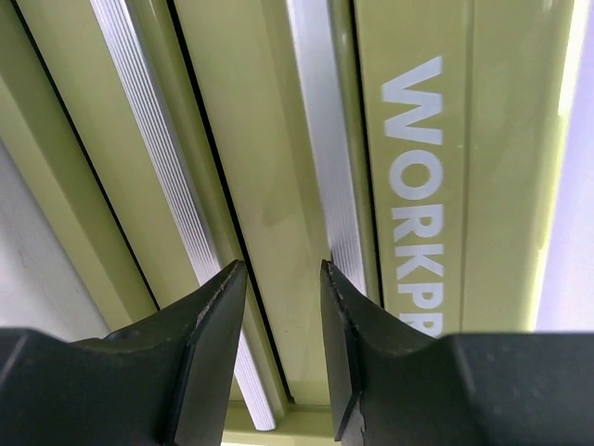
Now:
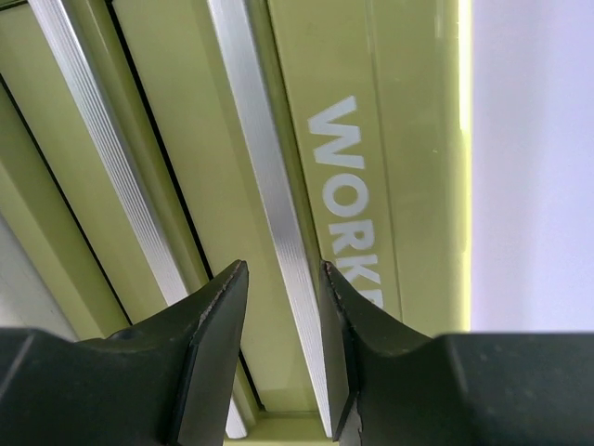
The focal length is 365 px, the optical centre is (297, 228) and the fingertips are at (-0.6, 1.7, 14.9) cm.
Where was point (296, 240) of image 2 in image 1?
[350, 226]
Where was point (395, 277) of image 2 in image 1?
[461, 269]
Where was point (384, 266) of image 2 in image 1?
[450, 256]
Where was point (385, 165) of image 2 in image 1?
[467, 141]
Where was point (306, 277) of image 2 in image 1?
[358, 266]
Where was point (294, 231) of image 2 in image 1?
[350, 217]
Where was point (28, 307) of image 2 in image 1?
[52, 285]
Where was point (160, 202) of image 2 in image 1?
[201, 181]
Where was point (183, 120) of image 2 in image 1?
[231, 87]
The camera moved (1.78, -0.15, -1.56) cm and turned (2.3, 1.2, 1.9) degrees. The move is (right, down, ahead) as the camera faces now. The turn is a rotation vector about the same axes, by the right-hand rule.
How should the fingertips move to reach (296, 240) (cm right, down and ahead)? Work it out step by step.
Match in image 1: (350, 226)
Lens distortion: small
With the camera's turn undone = (350, 226) rotated by (-2.3, -1.2, -1.9) degrees = (342, 239)
Disparity in x = 342 - 296 = 46 px
Pixels from centre = 342 - 297 = 45 px
Depth = (focal length * move right - pixels from centre * move ahead) / disparity = (365 * 1.78 - 45 * (-1.56)) / 46 = (649.7 - (-70.2)) / 46 = 719.9 / 46 = 15.7 cm
Right of the camera = (x - centre x) * depth / focal length = (296 - 297) * 15.7 / 365 = 0.0 cm
Down from the camera = (y - centre y) * depth / focal length = (240 - 228) * 15.7 / 365 = 0.5 cm
Offset = (right, down, depth) - fingertips = (0.0, 0.5, 15.7) - (-0.6, 1.7, 14.9) = (0.6, -1.2, 0.8) cm
Between the fingers? maybe
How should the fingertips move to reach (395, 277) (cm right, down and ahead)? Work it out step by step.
Match in image 1: (461, 269)
Lens distortion: small
With the camera's turn undone = (461, 269) rotated by (-2.3, -1.2, -1.9) degrees = (454, 278)
Disparity in x = 454 - 395 = 59 px
Pixels from centre = 454 - 297 = 157 px
Depth = (focal length * move right - pixels from centre * move ahead) / disparity = (365 * 1.78 - 157 * (-1.56)) / 59 = (649.7 - (-244.92)) / 59 = 894.62 / 59 = 15.2 cm
Right of the camera = (x - centre x) * depth / focal length = (395 - 297) * 15.2 / 365 = 4.1 cm
Down from the camera = (y - centre y) * depth / focal length = (277 - 228) * 15.2 / 365 = 2.0 cm
Offset = (right, down, depth) - fingertips = (4.1, 2.0, 15.2) - (-0.6, 1.7, 14.9) = (4.7, 0.3, 0.3) cm
Between the fingers? maybe
